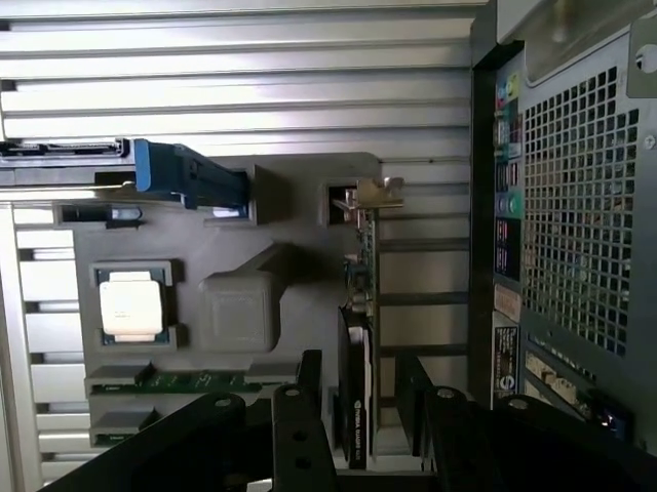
**Question:** Let me know the depth of the spot at 276,185. Measure in millimetres.
**Answer:** 282 mm

**Question:** Can you tell me whether the spot at 571,139 or the spot at 115,401 is closer to the camera?
**Answer:** The spot at 571,139

**Question:** What's the range from the camera to the spot at 262,374 in millimetres?
**Answer:** 277 mm

**Question:** What's the spatial distance between the spot at 276,185 and the spot at 262,374 in millimetres?
**Answer:** 131 mm

**Question:** Let me check the distance from the spot at 100,358 to the spot at 115,401. Measure in millimetres.
**Answer:** 34 mm

